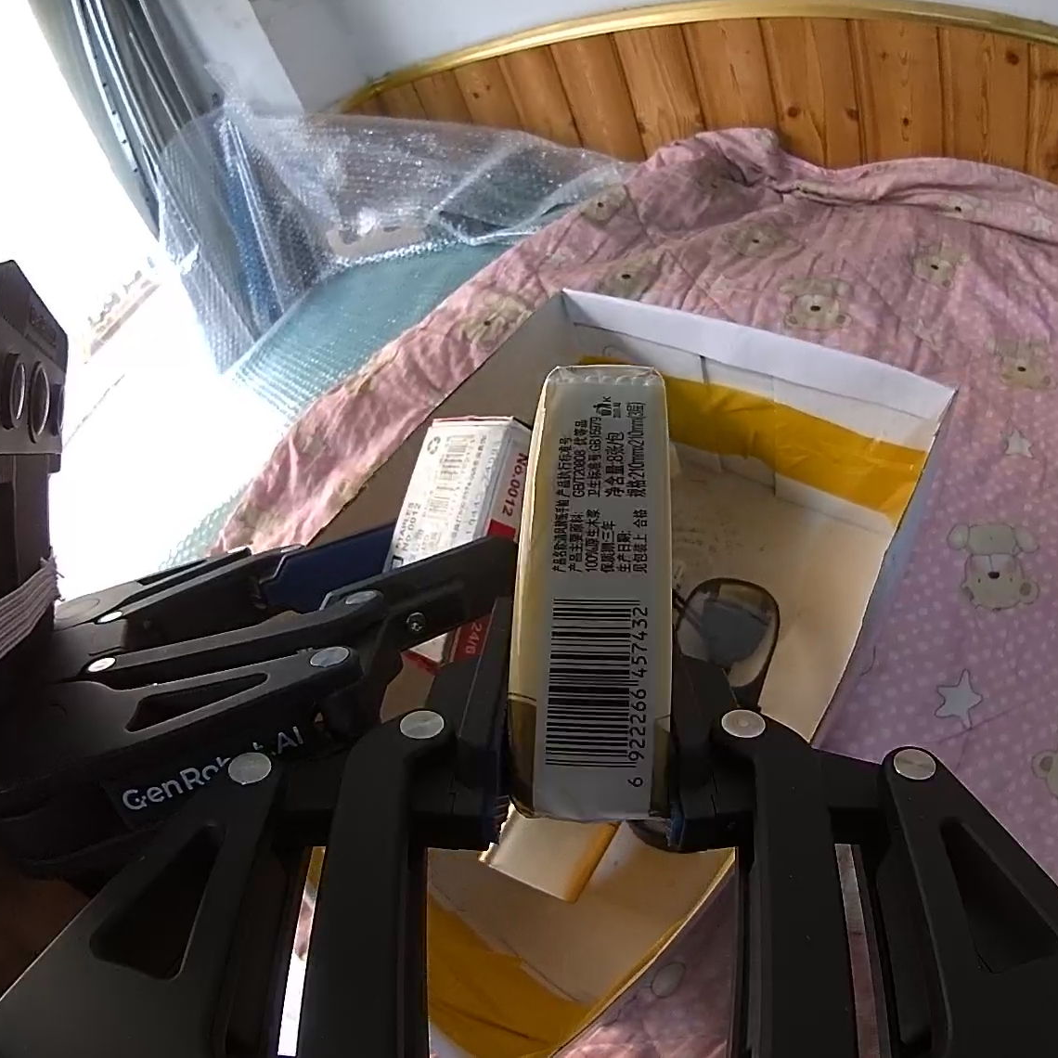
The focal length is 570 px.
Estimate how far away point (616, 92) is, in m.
0.592
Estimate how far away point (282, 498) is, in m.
0.475
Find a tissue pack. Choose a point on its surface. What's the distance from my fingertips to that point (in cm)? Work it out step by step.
Where the fingertips would meet: pixel (578, 623), depth ≈ 12.9 cm
Tissue pack: pixel (596, 595), depth ≈ 8.4 cm
Forward = object depth - fingertip depth = 8.4 - 12.9 = -4.5 cm
Right of the fingertips ≈ 0.2 cm
Down from the fingertips ≈ -1.7 cm
Total distance = √(forward² + right² + down²) = √((-4.5)² + 0.2² + (-1.7)²) = 4.8 cm
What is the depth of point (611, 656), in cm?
8.0
